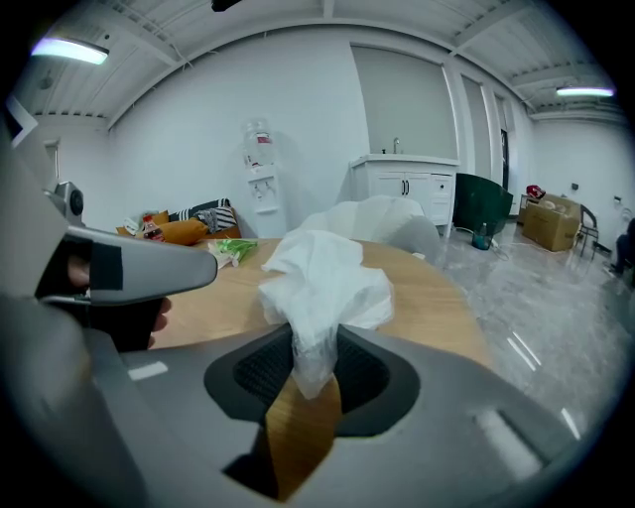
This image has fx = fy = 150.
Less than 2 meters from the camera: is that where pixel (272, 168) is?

Yes.

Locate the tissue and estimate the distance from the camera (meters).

(322, 288), 0.11 meters

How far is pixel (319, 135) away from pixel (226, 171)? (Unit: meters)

1.07 meters.

